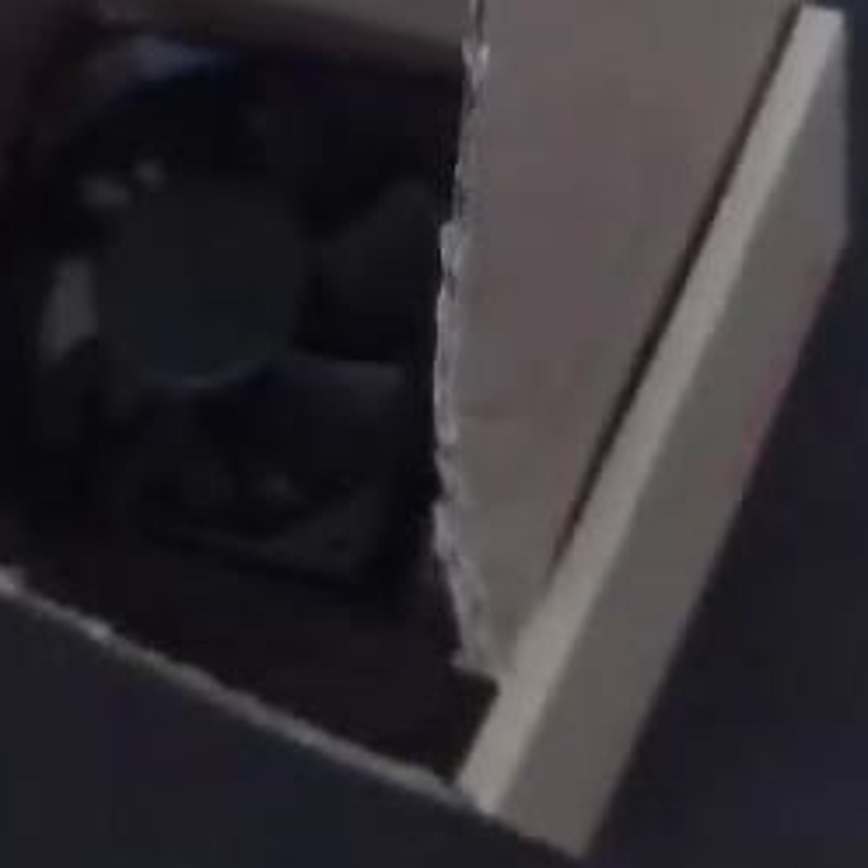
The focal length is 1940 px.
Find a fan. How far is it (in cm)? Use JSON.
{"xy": [222, 309], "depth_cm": 35.4}
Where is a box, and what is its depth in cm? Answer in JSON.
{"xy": [659, 498], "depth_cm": 27.4}
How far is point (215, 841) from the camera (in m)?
0.34
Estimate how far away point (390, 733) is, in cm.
33.8
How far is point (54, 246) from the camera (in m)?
0.37
